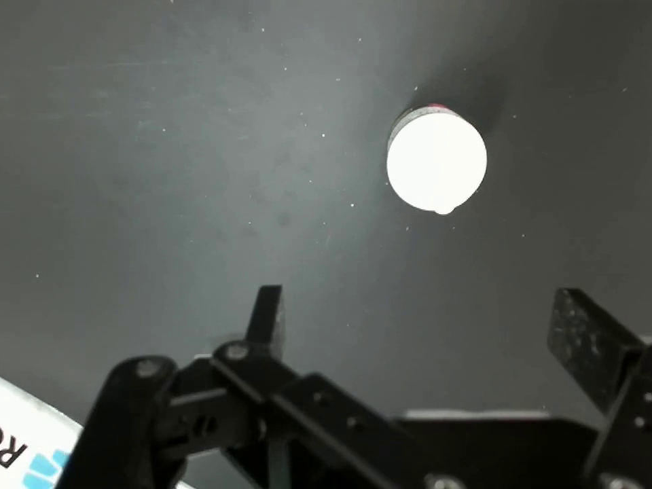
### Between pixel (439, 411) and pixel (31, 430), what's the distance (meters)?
~0.380 metres

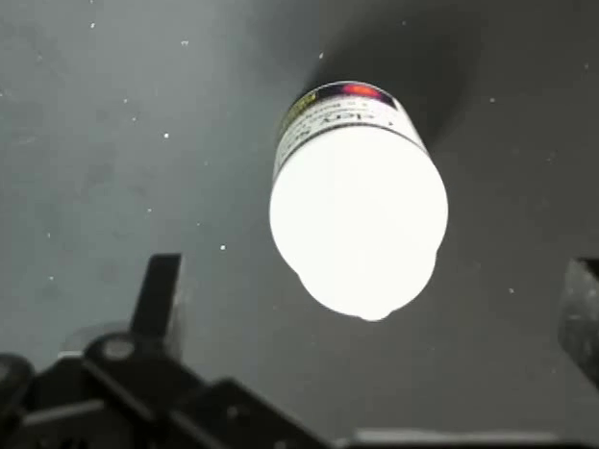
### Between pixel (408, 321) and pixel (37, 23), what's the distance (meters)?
~0.207 metres

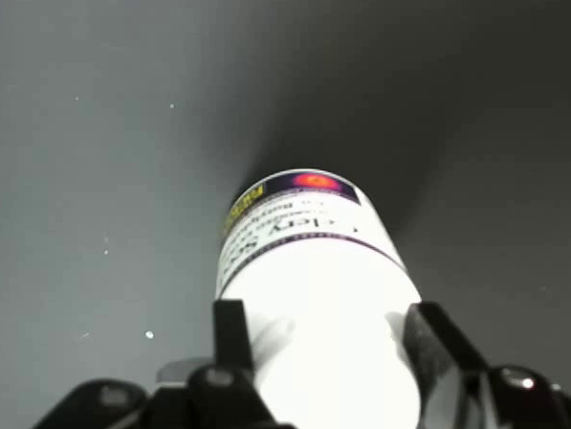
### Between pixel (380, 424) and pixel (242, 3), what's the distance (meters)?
~0.141 metres

